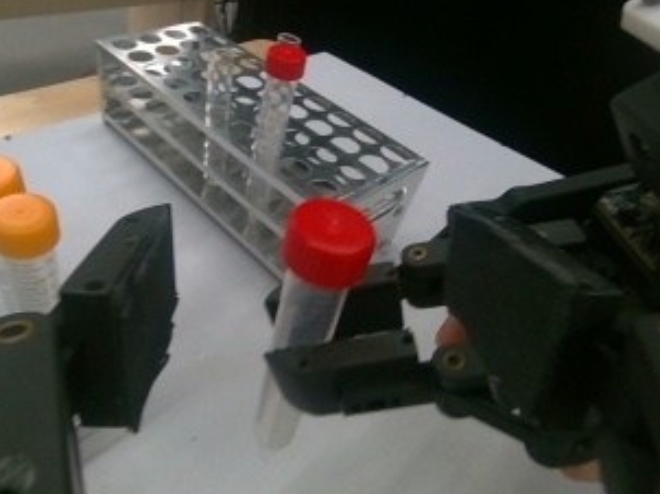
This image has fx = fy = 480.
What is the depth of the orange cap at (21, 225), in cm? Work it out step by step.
Physical span: about 2.0 cm
Edges: (16, 196), (28, 256)
Apparent span = sqrt((28 - 16)^2 + (256 - 196)^2) = 61 px
Depth = focal length * physical span / apparent span = 480 * 2.0 / 61 = 15.7 cm
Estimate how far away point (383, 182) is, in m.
0.277
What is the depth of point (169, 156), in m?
0.361
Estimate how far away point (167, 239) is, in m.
0.098
